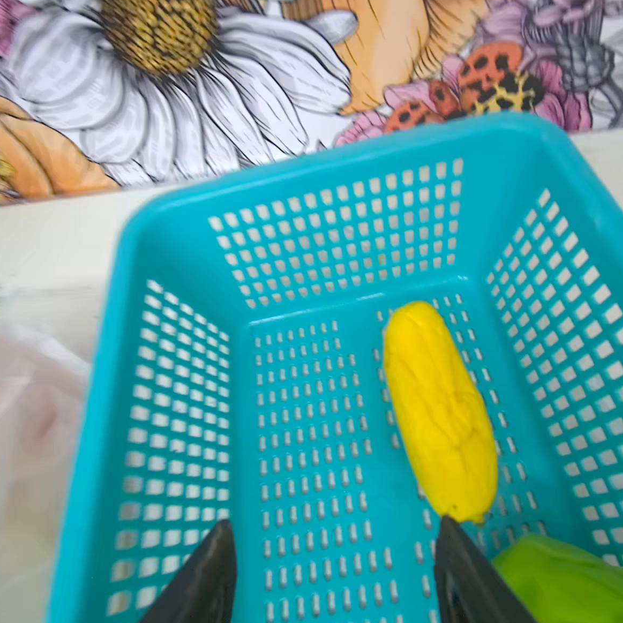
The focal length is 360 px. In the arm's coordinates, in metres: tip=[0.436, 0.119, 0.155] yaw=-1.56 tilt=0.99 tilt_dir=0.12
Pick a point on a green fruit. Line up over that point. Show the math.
Green fruit: at (575, 588)
Spot straight below the gripper: (373, 543)
Error right in the picture ≈ 0.085 m
Error up in the picture ≈ -0.015 m
Picture right, in the arm's axes = (cos(yaw), sin(yaw)) = (cos(-1.56), sin(-1.56)) = (0.011, -1.000)
Picture up, in the arm's axes = (-sin(yaw), cos(yaw)) = (1.000, 0.011)
Move = error right × picture right + error up × picture up = 0.085 × (0.011, -1.000) + (-0.015) × (1.000, 0.011) = (-0.014, -0.085) m
New position = tip + move = (0.436, 0.119) + (-0.014, -0.085) = (0.422, 0.034) m
Distance to move = √((-0.014)² + (-0.085)²) = 0.086 m
Lined up already (within 0.02 m)? 0.086 ≥ 0.02, so no
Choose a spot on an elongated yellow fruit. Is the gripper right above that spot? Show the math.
Elongated yellow fruit: at (440, 414)
Spot straight below the gripper: (373, 543)
Error right in the picture ≈ 0.042 m
Error up in the picture ≈ 0.057 m
Picture right, in the arm's axes = (cos(yaw), sin(yaw)) = (cos(-1.56), sin(-1.56)) = (0.011, -1.000)
Picture up, in the arm's axes = (-sin(yaw), cos(yaw)) = (1.000, 0.011)
Move = error right × picture right + error up × picture up = 0.042 × (0.011, -1.000) + 0.057 × (1.000, 0.011) = (0.057, -0.041) m
New position = tip + move = (0.436, 0.119) + (0.057, -0.041) = (0.493, 0.078) m
Distance to move = √(0.057² + (-0.041)²) = 0.070 m
Lined up (within 0.02 m)? 0.070 ≥ 0.02, so no
